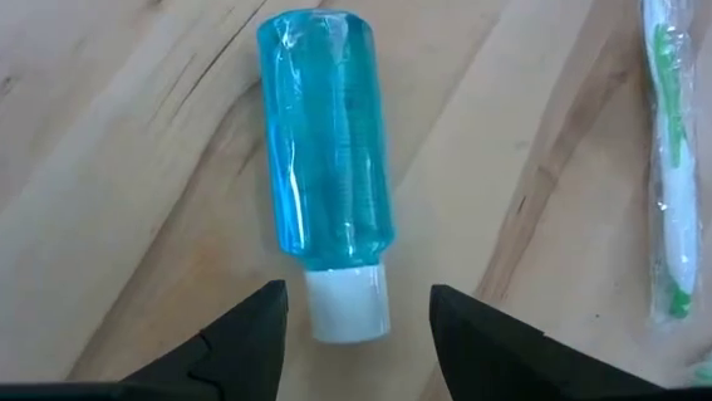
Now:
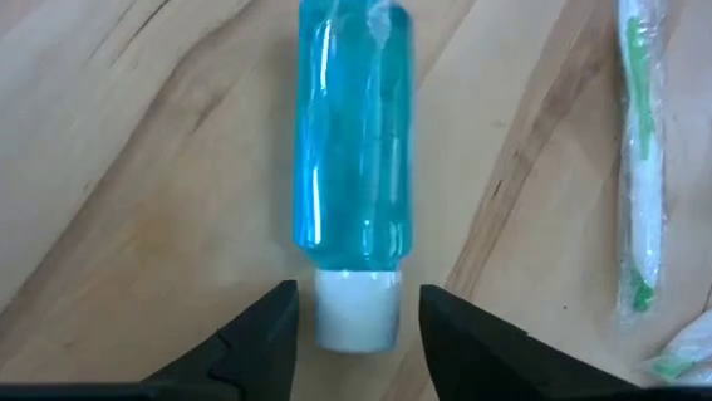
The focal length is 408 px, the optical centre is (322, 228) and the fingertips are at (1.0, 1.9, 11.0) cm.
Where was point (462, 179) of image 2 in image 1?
[486, 198]
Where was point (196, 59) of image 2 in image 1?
[239, 111]
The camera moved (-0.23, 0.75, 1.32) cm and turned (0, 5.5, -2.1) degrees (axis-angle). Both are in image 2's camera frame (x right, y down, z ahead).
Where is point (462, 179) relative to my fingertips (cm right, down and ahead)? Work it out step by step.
Same point in image 1: (486, 198)
Lens distortion: small
Corrected for the turn = (486, 198) rotated by (0, -5.5, 2.1) degrees = (443, 204)
Disparity in y = 204 - 179 = 25 px
Pixels from centre = 204 - 228 = -24 px
Depth = (focal length * move down - pixels from centre * move ahead) / disparity = (408 * 0.75 - (-24) * 1.32) / 25 = (306 - (-31.68)) / 25 = 337.68 / 25 = 13.5 cm
Right of the camera = (x - centre x) * depth / focal length = (462 - 322) * 13.5 / 408 = 4.6 cm
Down from the camera = (y - centre y) * depth / focal length = (179 - 228) * 13.5 / 408 = -1.6 cm
Offset = (right, down, depth) - fingertips = (4.6, -1.6, 13.5) - (1.0, 1.9, 11.0) = (3.6, -3.5, 2.5) cm
Between the fingers? no
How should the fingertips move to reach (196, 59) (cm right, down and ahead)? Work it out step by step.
Same point in image 1: (239, 111)
Lens distortion: small
Corrected for the turn = (239, 111) rotated by (0, -5.5, 2.1) degrees = (202, 104)
Disparity in y = 104 - 59 = 45 px
Pixels from centre = 104 - 228 = -124 px
Depth = (focal length * move down - pixels from centre * move ahead) / disparity = (408 * 0.75 - (-124) * 1.32) / 45 = (306 - (-163.68)) / 45 = 469.68 / 45 = 10.4 cm
Right of the camera = (x - centre x) * depth / focal length = (196 - 322) * 10.4 / 408 = -3.2 cm
Down from the camera = (y - centre y) * depth / focal length = (59 - 228) * 10.4 / 408 = -4.3 cm
Offset = (right, down, depth) - fingertips = (-3.2, -4.3, 10.4) - (1.0, 1.9, 11.0) = (-4.2, -6.2, -0.6) cm
Between the fingers? no
